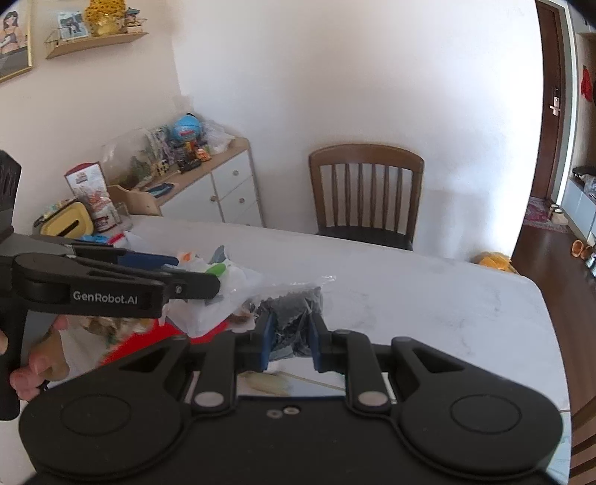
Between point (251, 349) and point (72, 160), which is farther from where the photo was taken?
point (72, 160)

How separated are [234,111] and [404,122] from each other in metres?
0.75

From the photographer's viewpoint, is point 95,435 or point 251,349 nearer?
point 95,435

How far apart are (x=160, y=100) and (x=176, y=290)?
129.6 cm

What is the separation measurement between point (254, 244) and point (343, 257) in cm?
18.9

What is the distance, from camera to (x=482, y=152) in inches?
33.45

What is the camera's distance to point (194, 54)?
1.01 meters

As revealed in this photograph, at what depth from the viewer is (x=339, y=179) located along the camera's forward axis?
1.10 metres

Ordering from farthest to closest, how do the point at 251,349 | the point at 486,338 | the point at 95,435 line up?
the point at 486,338
the point at 251,349
the point at 95,435

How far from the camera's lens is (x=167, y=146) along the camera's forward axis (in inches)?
43.25

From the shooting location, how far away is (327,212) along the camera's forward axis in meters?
1.20

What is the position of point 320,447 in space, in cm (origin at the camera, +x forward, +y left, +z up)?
(4.3, -0.5, -3.6)

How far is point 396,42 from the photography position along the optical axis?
0.74 meters

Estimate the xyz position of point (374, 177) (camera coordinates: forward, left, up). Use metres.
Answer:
(1.053, -0.332, 0.308)

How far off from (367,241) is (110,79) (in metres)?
1.27

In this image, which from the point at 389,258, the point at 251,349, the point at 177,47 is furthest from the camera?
the point at 177,47

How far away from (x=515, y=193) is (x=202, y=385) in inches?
50.92

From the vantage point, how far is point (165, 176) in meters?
1.02

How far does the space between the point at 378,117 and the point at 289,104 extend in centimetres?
37.3

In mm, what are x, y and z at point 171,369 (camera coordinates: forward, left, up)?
(68, 34, -32)

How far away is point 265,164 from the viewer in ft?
4.14

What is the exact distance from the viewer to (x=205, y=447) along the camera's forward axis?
0.137ft

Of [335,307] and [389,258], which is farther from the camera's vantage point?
[389,258]
